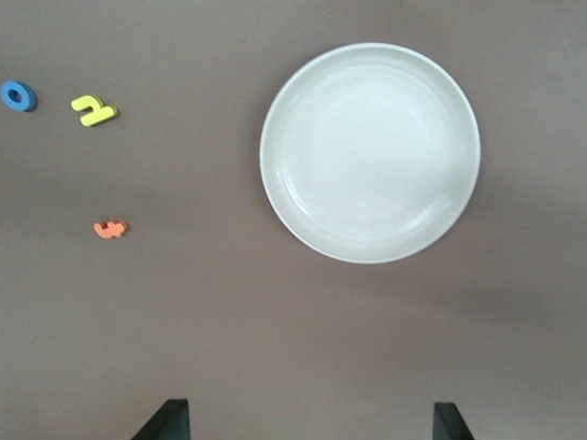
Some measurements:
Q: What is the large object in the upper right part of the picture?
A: A round white plate.
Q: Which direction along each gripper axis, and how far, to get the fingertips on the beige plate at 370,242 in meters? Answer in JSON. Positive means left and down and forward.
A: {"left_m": -0.04, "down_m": -0.05, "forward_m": 0.27}
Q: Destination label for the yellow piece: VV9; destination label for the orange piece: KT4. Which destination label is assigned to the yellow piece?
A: VV9
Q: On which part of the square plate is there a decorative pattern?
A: The plate is round and plain.
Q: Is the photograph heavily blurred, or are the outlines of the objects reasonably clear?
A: The outlines are reasonably clear.
